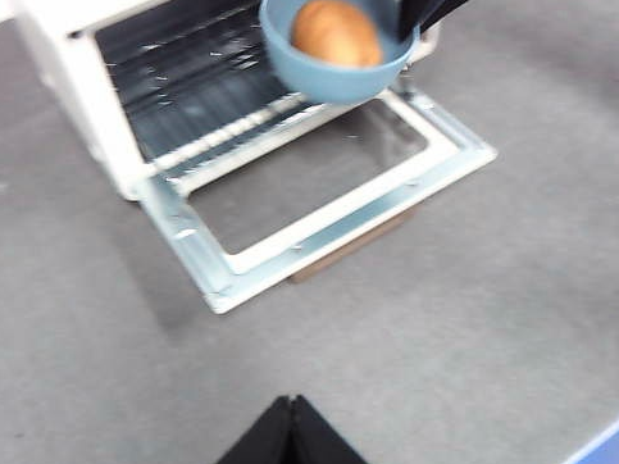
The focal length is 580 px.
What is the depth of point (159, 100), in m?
0.605
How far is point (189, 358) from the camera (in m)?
0.485
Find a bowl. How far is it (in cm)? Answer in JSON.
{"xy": [331, 76], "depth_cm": 42.4}
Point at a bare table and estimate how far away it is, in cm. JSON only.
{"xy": [24, 323], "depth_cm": 51.0}
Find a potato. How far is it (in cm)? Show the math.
Position in the image: (333, 32)
Edge pixels: (294, 22), (380, 43)
Size in the image = sqrt((380 - 294)**2 + (43 - 22)**2) = 89 px
Actual size ~ 6.9 cm
Distance from the camera = focal length * actual size / size in the image = 580 * 6.9 / 89 = 45.0 cm
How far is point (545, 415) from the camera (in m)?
0.444
